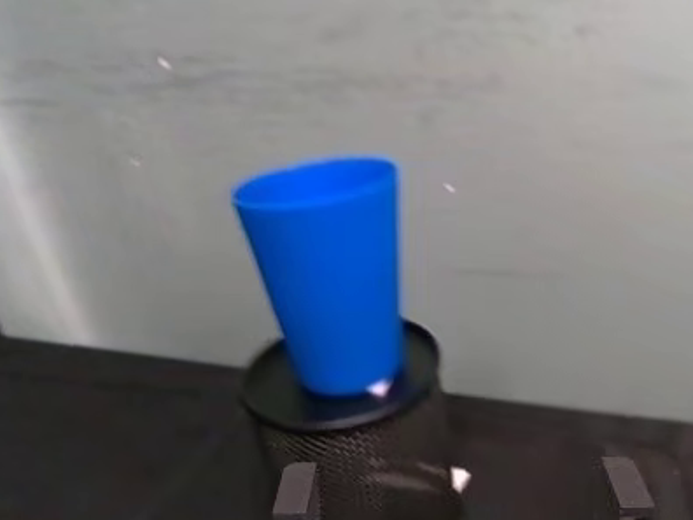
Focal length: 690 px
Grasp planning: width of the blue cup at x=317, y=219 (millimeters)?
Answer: 49 millimeters
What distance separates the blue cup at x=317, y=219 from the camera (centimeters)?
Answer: 23.2 centimeters
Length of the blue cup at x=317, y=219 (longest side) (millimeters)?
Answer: 95 millimeters
